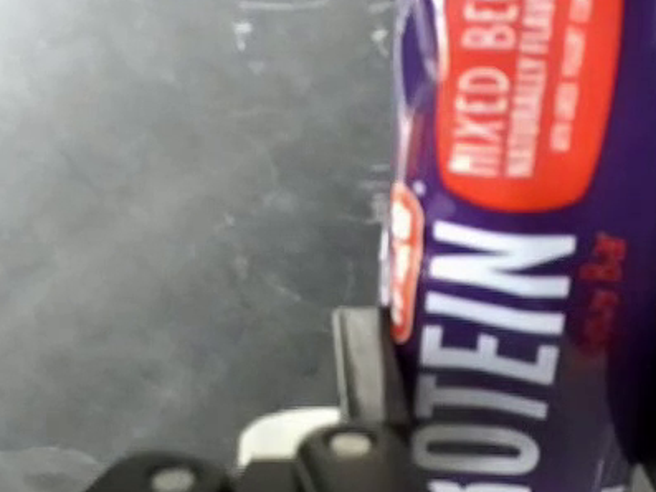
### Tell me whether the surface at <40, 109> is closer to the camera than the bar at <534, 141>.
Nope

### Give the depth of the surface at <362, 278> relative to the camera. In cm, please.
19.1 cm

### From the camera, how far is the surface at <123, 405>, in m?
0.213 m

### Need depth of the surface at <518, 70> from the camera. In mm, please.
128 mm

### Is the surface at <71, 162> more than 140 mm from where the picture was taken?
Yep

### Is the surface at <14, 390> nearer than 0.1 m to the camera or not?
Nope

